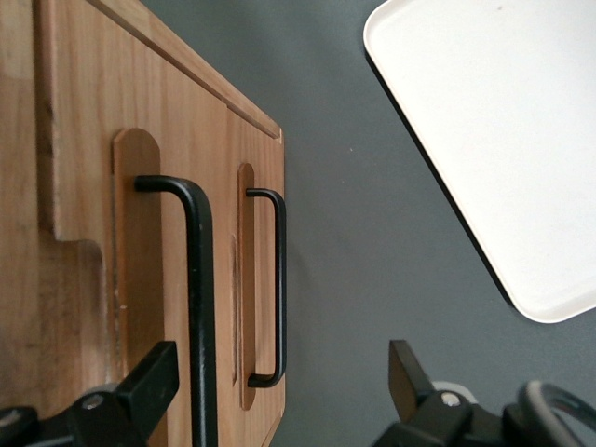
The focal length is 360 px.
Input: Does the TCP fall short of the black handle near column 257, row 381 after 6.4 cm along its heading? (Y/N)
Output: Y.
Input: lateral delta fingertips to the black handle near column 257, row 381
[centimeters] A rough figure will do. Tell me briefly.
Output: Approximately 3 cm left.
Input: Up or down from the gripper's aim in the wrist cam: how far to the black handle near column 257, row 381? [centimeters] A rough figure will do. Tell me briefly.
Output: Just 10 cm down.
